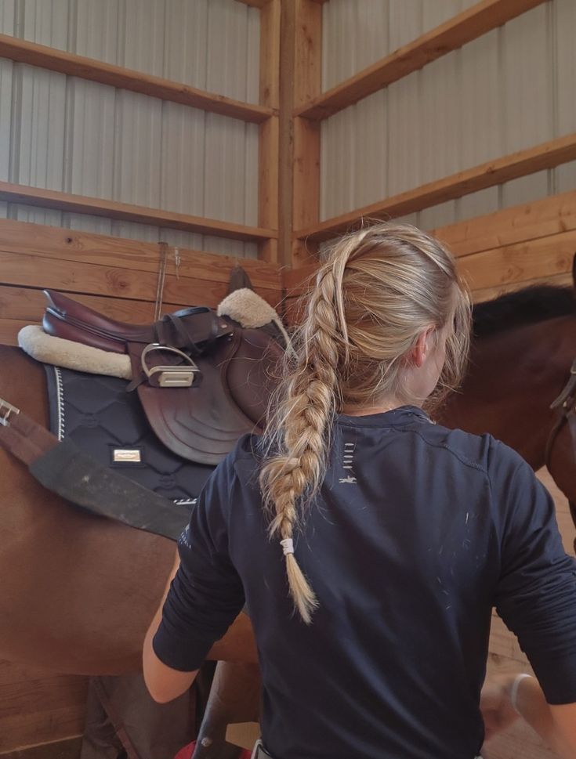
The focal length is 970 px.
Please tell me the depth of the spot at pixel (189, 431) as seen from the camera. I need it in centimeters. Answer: 184.1
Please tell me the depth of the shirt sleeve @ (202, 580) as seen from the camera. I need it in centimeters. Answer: 119.3
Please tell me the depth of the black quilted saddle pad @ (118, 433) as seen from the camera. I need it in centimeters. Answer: 182.0
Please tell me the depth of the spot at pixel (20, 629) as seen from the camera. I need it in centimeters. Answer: 171.6
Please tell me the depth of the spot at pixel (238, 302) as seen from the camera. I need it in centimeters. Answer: 201.5
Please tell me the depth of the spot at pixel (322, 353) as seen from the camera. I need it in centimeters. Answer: 117.1
